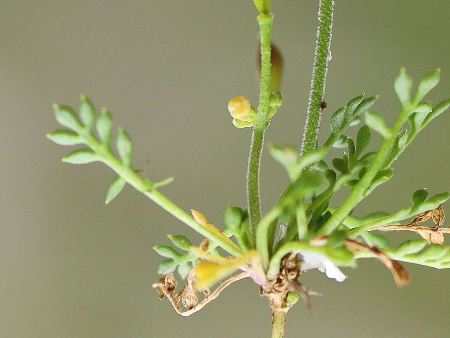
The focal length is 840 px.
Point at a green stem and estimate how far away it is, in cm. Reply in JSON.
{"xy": [259, 121], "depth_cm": 5.4}
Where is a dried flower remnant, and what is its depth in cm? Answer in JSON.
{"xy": [384, 258], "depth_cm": 4.9}
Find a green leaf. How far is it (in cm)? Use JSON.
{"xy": [425, 254], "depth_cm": 5.3}
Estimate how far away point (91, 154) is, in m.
0.05
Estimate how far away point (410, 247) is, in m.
0.05
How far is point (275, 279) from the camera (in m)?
0.05
